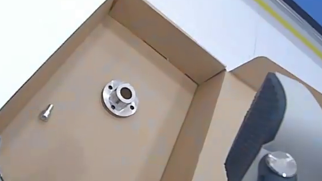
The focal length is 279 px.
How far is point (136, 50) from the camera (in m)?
0.43
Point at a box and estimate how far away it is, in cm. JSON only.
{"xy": [144, 174], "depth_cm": 34.5}
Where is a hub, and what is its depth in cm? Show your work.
Pixel: (117, 95)
Edge pixels: (119, 81), (119, 117)
Apparent size = 117 - 81 = 36 px
True size ≈ 4.7 cm
Distance = focal length * true size / apparent size = 279 * 4.7 / 36 = 36.4 cm
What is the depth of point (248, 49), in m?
1.51
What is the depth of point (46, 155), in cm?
31.1
